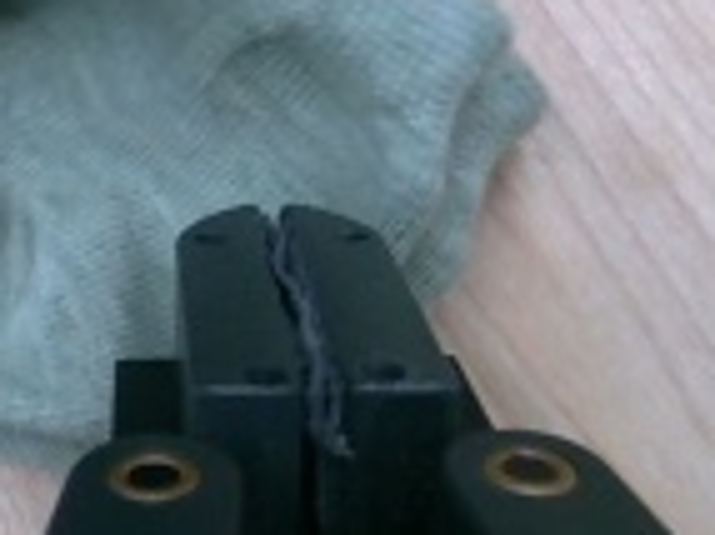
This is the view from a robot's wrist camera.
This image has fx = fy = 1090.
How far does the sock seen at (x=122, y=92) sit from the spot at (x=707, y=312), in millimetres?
Approx. 62 millimetres
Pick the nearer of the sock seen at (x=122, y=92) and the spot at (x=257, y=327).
The spot at (x=257, y=327)
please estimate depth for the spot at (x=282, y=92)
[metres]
Approx. 0.102 metres
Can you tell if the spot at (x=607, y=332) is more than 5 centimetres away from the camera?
Yes
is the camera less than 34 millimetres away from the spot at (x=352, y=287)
No
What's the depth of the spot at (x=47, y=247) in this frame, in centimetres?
Approx. 10.0 centimetres
